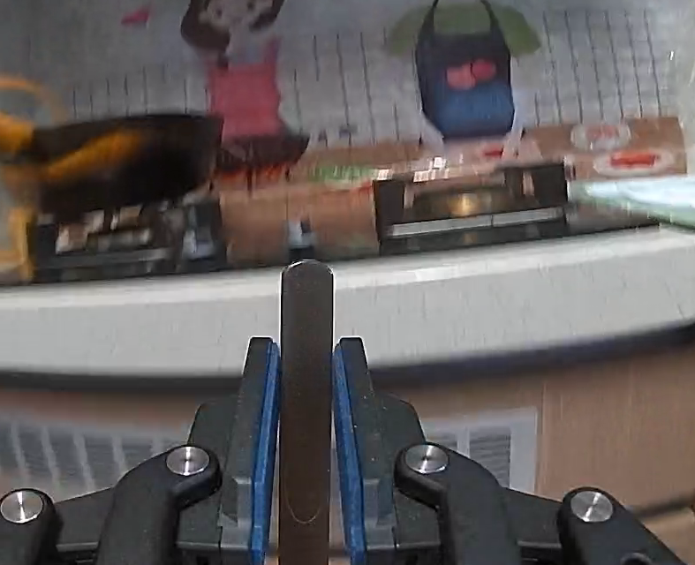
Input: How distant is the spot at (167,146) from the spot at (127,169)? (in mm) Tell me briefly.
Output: The real-world distance between the spot at (127,169) and the spot at (167,146) is approximately 53 millimetres.
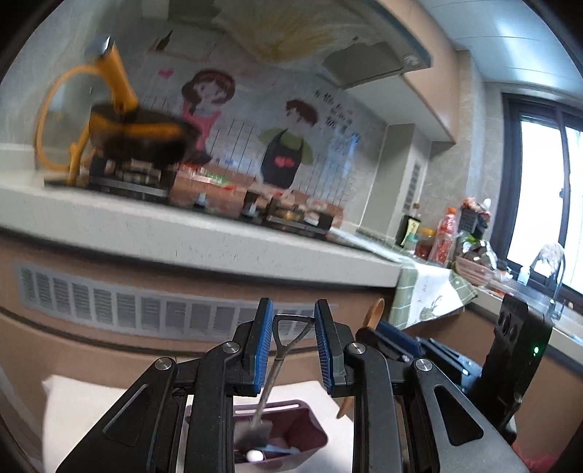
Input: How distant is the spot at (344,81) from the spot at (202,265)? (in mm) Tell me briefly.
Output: The real-world distance between the spot at (202,265) and the spot at (344,81) is approximately 1010 millimetres.
